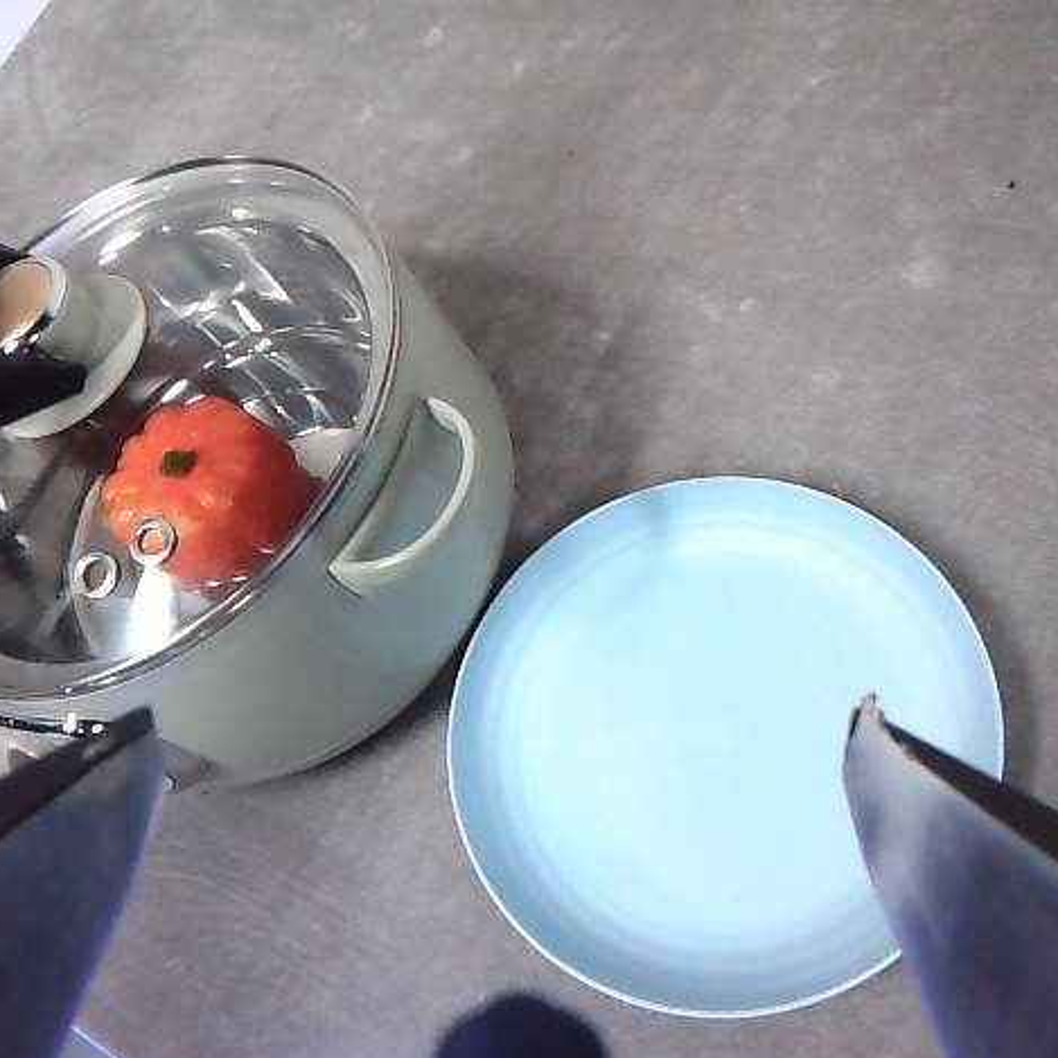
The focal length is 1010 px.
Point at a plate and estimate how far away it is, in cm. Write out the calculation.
Pixel: (727, 745)
Opposite edges: (579, 978), (853, 505)
Span in the image = sqrt((853 - 579)^2 + (978 - 505)^2) = 547 px
Actual span: about 19.8 cm
Distance = focal length * actual span / span in the image = 1010 * 19.8 / 547 = 36.6 cm
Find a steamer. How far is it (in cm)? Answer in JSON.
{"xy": [373, 655], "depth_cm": 38.0}
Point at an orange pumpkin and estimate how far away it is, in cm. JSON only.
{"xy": [206, 486], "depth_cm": 40.0}
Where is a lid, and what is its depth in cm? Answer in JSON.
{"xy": [251, 269], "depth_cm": 45.4}
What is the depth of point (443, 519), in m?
0.330
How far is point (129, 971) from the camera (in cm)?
44.3
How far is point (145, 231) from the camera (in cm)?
44.7
